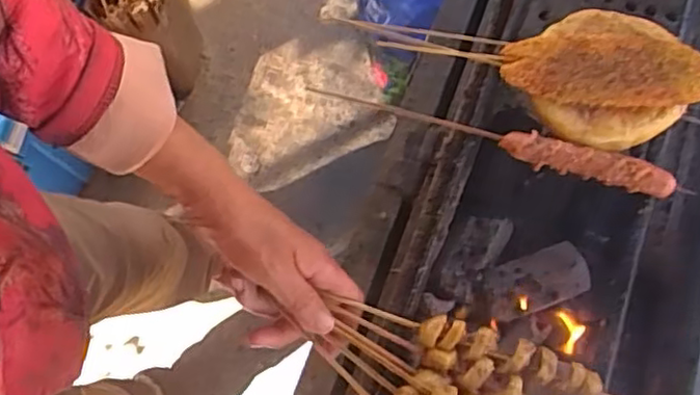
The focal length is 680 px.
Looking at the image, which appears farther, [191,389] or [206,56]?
[206,56]

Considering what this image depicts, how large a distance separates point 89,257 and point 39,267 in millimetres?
164

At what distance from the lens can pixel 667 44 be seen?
0.486m

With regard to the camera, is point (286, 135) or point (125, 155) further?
point (286, 135)

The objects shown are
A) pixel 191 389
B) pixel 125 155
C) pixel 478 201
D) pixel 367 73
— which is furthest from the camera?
pixel 367 73

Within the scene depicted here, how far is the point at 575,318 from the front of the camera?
51.1 cm

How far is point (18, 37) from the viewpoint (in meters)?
0.354

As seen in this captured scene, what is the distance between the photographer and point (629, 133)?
0.475m

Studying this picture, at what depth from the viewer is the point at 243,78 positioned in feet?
4.493

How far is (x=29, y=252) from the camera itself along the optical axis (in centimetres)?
48.6

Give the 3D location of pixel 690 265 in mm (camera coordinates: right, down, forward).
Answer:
(255, 51, 510)

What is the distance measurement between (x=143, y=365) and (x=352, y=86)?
0.645 metres

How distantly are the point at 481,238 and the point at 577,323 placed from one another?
96mm

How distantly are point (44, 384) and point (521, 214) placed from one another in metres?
0.385

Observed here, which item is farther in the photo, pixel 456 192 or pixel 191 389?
pixel 191 389

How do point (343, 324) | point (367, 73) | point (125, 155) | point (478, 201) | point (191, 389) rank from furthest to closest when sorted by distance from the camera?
point (367, 73) → point (191, 389) → point (478, 201) → point (343, 324) → point (125, 155)

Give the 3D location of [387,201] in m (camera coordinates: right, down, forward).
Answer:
(0.043, 0.004, 0.766)

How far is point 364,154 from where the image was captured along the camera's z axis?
1.310 meters

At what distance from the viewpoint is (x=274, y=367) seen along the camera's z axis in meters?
1.209

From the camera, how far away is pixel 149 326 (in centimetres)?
124.0

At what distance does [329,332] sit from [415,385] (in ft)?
0.214

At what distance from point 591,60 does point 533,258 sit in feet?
0.498

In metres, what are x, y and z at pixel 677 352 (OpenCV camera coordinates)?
(0.238, 0.113, 0.494)
